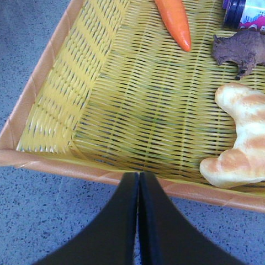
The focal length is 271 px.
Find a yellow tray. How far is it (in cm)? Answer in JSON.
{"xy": [51, 99], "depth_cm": 24.6}
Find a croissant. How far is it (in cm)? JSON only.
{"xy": [253, 134], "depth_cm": 24.6}
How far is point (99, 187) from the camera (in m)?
0.266
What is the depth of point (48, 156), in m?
0.218
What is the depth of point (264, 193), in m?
0.231
